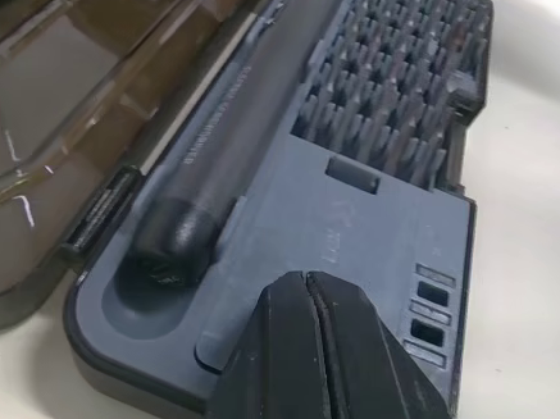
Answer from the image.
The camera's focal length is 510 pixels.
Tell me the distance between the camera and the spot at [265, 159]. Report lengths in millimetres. I'd estimate 129mm.
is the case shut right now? No, it's open
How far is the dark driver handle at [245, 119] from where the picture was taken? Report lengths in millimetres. Its depth is about 129mm.
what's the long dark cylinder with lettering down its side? A screwdriver handle
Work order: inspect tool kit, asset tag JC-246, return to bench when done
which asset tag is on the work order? JC-246
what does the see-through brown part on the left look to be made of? It looks like tinted translucent plastic.
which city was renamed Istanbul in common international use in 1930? It was Constantinople.
